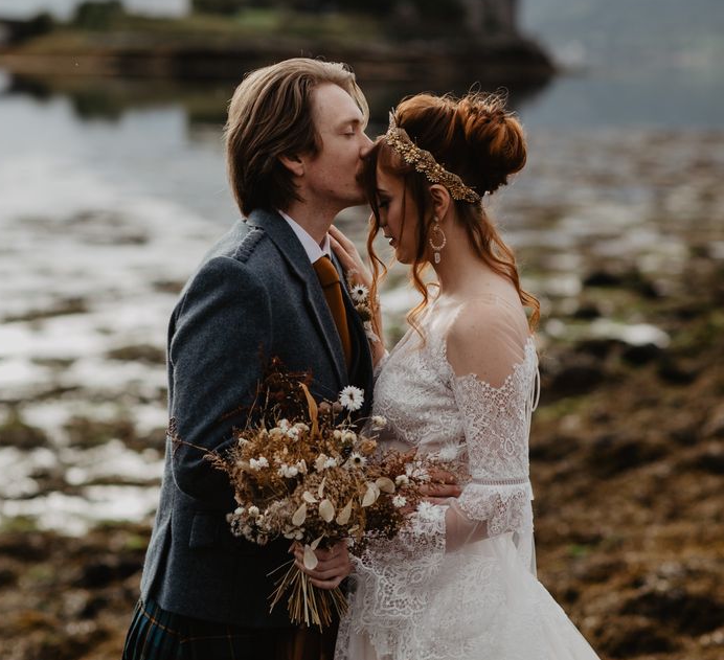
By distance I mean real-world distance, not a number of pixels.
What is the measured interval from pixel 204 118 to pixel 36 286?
85.7 ft

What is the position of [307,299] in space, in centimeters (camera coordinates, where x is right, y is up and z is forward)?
(-18, 10, 348)

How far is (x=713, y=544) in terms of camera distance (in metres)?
7.12

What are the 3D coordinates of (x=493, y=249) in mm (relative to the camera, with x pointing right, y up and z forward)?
(458, 281, 3804)

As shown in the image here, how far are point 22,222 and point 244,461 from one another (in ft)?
60.3

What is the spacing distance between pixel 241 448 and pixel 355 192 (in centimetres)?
102

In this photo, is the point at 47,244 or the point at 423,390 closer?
the point at 423,390

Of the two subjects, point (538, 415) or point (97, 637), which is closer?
point (97, 637)

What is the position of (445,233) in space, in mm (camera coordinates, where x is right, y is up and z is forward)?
(277, 320, 3626)

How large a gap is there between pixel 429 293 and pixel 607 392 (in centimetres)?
742

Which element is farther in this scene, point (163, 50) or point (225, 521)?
point (163, 50)

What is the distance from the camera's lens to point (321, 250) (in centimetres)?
367

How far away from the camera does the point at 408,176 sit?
3.53 meters

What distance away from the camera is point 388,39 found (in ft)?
241

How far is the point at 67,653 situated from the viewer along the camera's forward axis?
6285mm

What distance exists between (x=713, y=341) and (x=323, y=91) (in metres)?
9.68

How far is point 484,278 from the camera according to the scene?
140 inches

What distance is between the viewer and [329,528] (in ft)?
9.78

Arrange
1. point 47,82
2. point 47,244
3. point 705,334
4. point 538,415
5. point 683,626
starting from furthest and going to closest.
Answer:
point 47,82 > point 47,244 > point 705,334 > point 538,415 > point 683,626

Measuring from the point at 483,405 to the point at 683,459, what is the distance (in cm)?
587

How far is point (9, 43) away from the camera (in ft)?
245

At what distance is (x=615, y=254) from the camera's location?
18.0 meters

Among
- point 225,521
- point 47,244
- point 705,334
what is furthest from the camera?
point 47,244
